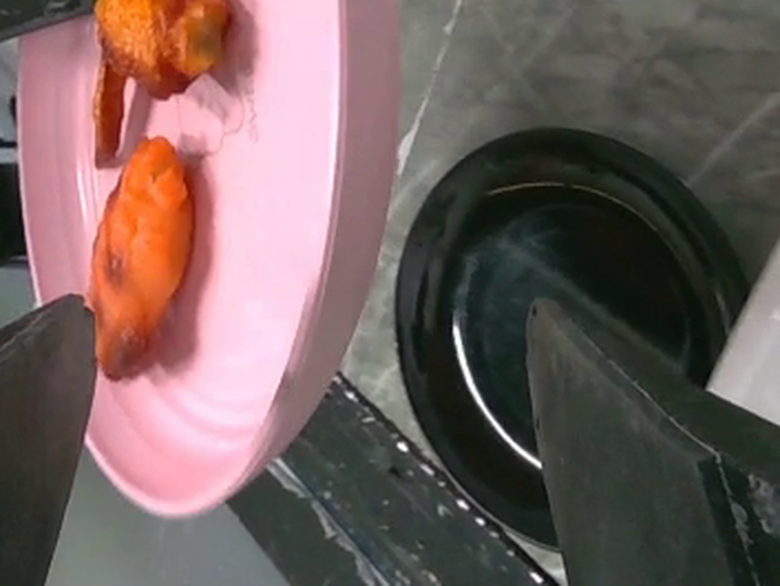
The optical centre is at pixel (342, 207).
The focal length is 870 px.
With the camera at the origin and axes x right, y down, z forward, what are the coordinates of the chicken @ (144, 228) in inches?
(-2.0, 0.2, 8.7)
